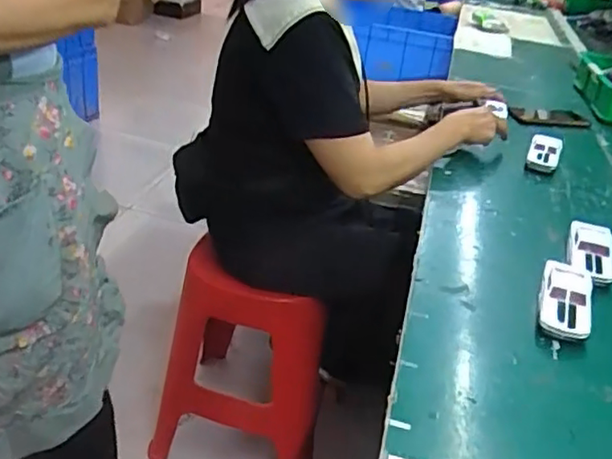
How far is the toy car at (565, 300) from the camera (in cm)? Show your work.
Edge pixels: (563, 262), (563, 339)
Actual span ≈ 8.9 cm
Span in pixels = 339 - 262 = 77 px
Focal length ≈ 610 px
Distance from the camera = focal length * actual span / span in pixels = 610 * 8.9 / 77 = 70.5 cm
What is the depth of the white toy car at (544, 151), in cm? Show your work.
Edge pixels: (549, 135), (539, 172)
Actual span ≈ 6.7 cm
Span in pixels = sqrt((549 - 539)^2 + (172 - 135)^2) = 38 px
Distance from the camera = focal length * actual span / span in pixels = 610 * 6.7 / 38 = 107.6 cm
